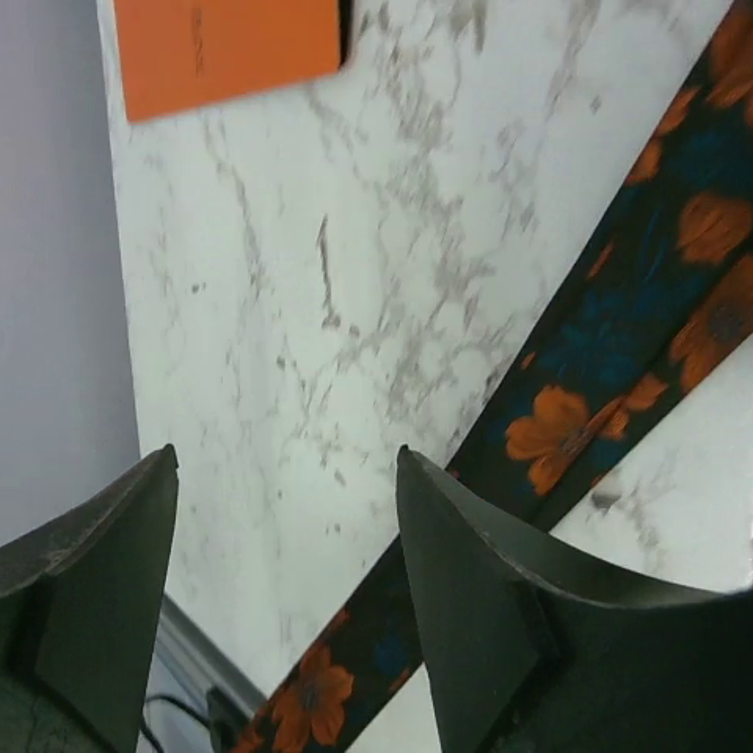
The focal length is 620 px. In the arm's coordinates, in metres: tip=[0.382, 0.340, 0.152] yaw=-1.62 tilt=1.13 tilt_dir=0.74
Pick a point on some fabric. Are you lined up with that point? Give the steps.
Fabric: at (689, 259)
Going straight down, the gripper lands at: (576, 402)
Error right in the image ≈ 0.033 m
Error up in the image ≈ 0.049 m
Image right, in the arm's axes = (cos(yaw), sin(yaw)) = (cos(-1.62), sin(-1.62)) = (-0.049, -0.999)
Image up, in the arm's axes = (-sin(yaw), cos(yaw)) = (0.999, -0.049)
Move = error right × image right + error up × image up = 0.033 × (-0.049, -0.999) + 0.049 × (0.999, -0.049) = (0.047, -0.035) m
Target = tip + move = (0.382, 0.340) + (0.047, -0.035) = (0.429, 0.305) m
Distance to move = √(0.047² + (-0.035)²) = 0.059 m
Lined up (within 0.02 m)? 0.059 ≥ 0.02, so no
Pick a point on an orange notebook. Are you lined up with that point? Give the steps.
Orange notebook: at (190, 54)
Going straight down, the gripper lands at: (576, 402)
Error right in the image ≈ -0.300 m
Error up in the image ≈ 0.196 m
Image right, in the arm's axes = (cos(yaw), sin(yaw)) = (cos(-1.62), sin(-1.62)) = (-0.049, -0.999)
Image up, in the arm's axes = (-sin(yaw), cos(yaw)) = (0.999, -0.049)
Move = error right × image right + error up × image up = -0.300 × (-0.049, -0.999) + 0.196 × (0.999, -0.049) = (0.211, 0.290) m
Target = tip + move = (0.382, 0.340) + (0.211, 0.290) = (0.593, 0.630) m
Distance to move = √(0.211² + 0.290²) = 0.359 m
Lined up (within 0.02 m)? 0.359 ≥ 0.02, so no
